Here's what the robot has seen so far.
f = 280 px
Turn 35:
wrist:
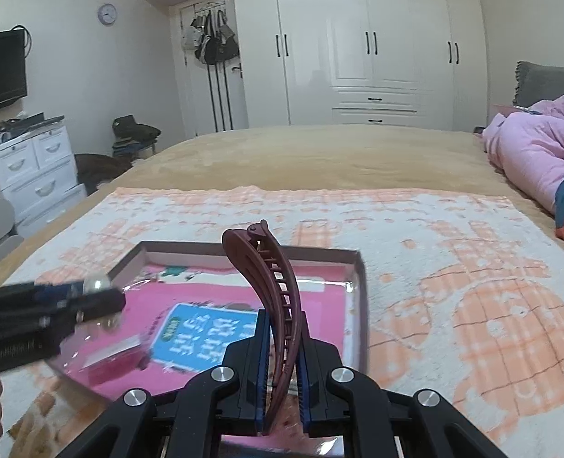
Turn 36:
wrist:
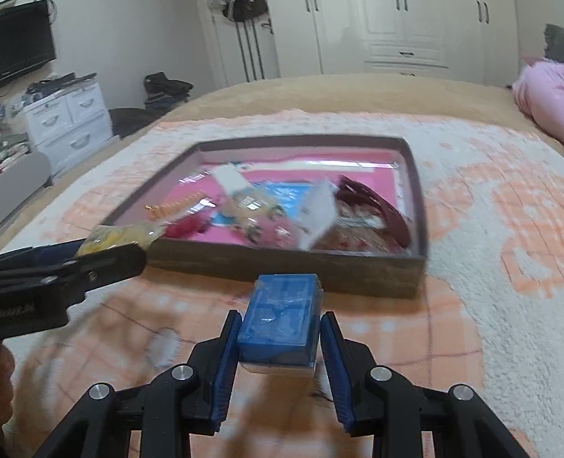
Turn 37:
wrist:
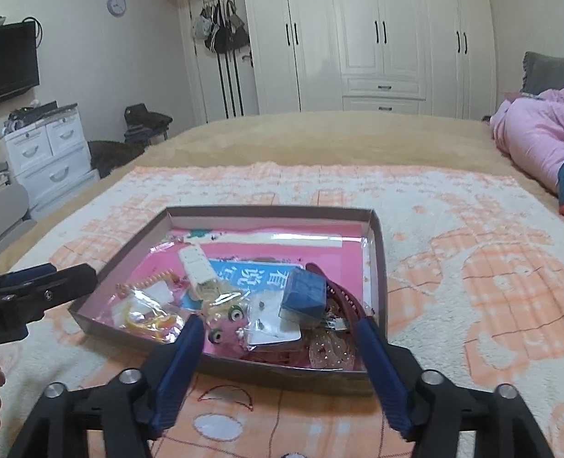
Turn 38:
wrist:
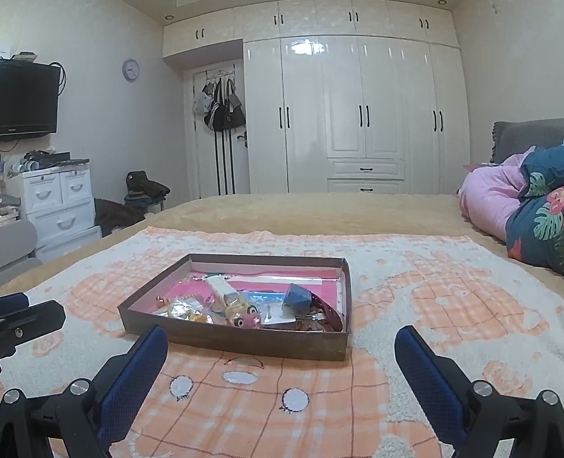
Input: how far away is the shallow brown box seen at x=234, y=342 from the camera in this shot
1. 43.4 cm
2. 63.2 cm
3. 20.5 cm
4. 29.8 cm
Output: 4. 29.8 cm
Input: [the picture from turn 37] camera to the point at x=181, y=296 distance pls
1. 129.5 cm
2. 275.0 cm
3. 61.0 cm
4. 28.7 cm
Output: 4. 28.7 cm
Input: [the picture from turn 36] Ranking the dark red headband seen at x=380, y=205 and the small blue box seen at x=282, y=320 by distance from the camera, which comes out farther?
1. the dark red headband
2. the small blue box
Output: 1. the dark red headband
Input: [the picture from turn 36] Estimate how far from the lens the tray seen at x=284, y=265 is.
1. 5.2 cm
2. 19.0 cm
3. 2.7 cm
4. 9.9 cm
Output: 2. 19.0 cm
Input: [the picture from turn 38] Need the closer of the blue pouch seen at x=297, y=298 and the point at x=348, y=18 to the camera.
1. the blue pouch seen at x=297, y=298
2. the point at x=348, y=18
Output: 1. the blue pouch seen at x=297, y=298
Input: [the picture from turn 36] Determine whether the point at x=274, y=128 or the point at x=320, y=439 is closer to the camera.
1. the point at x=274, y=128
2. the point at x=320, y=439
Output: 2. the point at x=320, y=439
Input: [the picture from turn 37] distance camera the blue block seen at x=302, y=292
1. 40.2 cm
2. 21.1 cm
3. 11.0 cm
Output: 2. 21.1 cm
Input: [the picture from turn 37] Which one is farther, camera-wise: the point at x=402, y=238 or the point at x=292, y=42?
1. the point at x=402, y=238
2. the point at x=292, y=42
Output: 2. the point at x=292, y=42
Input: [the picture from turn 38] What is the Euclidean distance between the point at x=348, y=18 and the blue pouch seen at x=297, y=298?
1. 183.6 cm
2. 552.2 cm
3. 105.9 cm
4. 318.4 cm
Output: 4. 318.4 cm
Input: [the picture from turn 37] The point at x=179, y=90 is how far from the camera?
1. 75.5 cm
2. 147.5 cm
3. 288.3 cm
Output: 3. 288.3 cm
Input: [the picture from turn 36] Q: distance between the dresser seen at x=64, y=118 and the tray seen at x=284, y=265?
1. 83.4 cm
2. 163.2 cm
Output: 2. 163.2 cm
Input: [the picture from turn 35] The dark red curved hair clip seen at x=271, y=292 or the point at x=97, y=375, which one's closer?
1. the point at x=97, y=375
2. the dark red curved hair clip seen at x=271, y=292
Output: 2. the dark red curved hair clip seen at x=271, y=292
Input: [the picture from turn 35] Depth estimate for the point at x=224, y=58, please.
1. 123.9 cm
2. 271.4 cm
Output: 2. 271.4 cm
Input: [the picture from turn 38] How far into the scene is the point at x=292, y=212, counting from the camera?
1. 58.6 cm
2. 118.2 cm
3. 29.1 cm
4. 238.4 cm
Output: 2. 118.2 cm
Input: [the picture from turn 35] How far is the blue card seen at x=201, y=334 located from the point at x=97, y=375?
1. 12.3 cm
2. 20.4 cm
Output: 1. 12.3 cm
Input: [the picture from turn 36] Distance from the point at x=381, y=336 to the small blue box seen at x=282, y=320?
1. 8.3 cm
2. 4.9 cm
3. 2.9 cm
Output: 1. 8.3 cm
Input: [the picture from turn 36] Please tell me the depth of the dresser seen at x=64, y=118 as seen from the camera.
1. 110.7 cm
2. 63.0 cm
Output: 1. 110.7 cm
